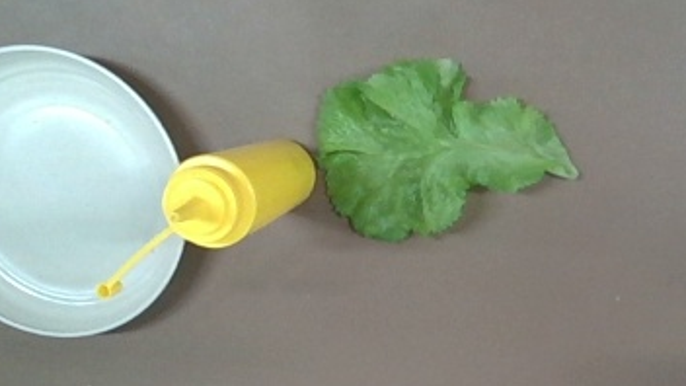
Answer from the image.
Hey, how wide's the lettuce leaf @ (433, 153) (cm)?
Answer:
roughly 10.0 centimetres
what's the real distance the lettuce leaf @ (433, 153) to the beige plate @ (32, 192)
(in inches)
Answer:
roughly 11.3 inches
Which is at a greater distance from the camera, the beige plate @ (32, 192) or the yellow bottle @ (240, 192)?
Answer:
the beige plate
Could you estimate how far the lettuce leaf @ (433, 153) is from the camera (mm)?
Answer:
roughly 494 millimetres
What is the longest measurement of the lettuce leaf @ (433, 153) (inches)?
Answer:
roughly 5.6 inches
